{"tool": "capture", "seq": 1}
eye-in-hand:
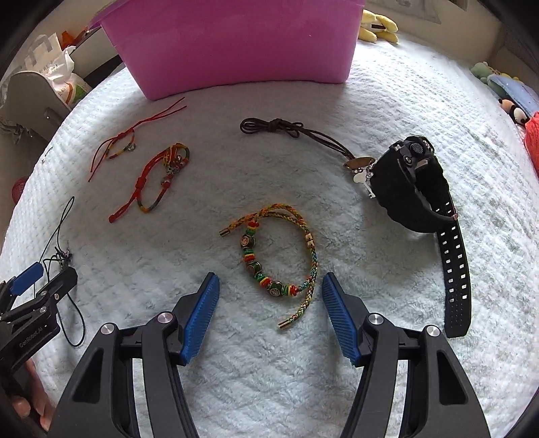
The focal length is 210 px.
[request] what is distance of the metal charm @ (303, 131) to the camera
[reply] 0.156 metres
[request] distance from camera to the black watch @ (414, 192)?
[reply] 0.093 metres
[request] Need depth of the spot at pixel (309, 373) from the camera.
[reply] 0.093 metres
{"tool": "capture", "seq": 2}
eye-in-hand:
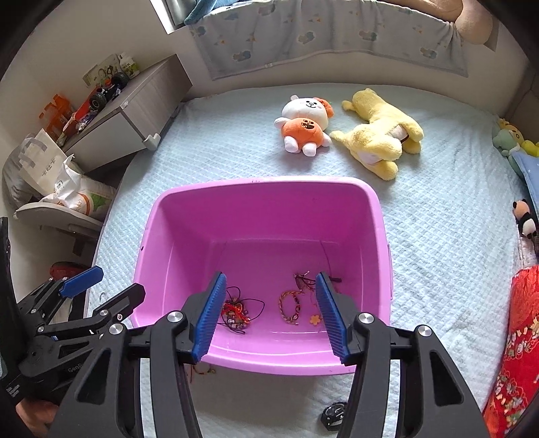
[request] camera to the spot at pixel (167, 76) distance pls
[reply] 0.587 metres
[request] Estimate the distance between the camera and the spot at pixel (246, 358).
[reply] 0.213 metres
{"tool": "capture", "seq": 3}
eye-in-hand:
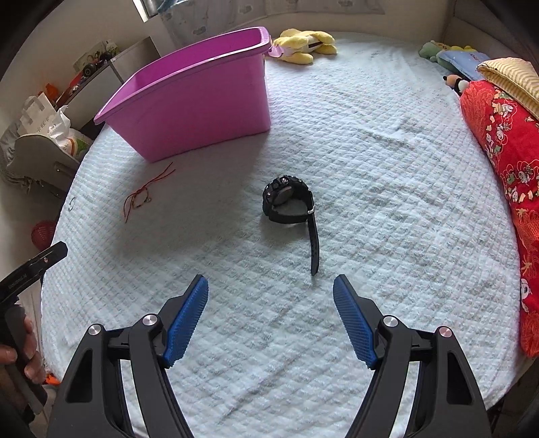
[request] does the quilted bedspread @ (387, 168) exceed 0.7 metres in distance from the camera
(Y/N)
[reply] N
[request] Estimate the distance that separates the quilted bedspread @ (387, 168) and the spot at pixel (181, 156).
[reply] 0.409 metres
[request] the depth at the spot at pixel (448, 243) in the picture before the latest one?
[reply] 0.366 metres
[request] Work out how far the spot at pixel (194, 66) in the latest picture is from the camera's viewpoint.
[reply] 0.212 metres
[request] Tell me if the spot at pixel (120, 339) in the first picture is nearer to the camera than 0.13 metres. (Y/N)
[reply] Y
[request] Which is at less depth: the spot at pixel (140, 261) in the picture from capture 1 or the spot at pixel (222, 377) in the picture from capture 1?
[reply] the spot at pixel (222, 377) in the picture from capture 1
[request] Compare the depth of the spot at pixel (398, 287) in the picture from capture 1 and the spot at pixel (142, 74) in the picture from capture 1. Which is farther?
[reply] the spot at pixel (142, 74) in the picture from capture 1
